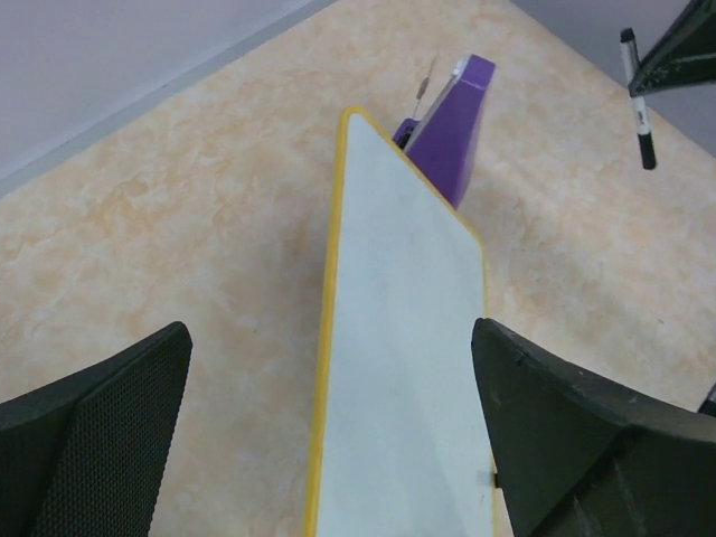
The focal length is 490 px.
Question: Estimate the left/right move needed to align the gripper with the whiteboard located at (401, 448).
Answer: right: 4.7 centimetres

Question: What forward advance puts the fingertips level with the whiteboard?
Answer: 3.7 centimetres

Question: Question for the scene: gripper goes 44 centimetres ahead in its facing direction — is the white marker pen still beyond it? (yes/no)
Answer: no

Question: Relative to where the hand is now, is the white marker pen left or right?
Answer: right

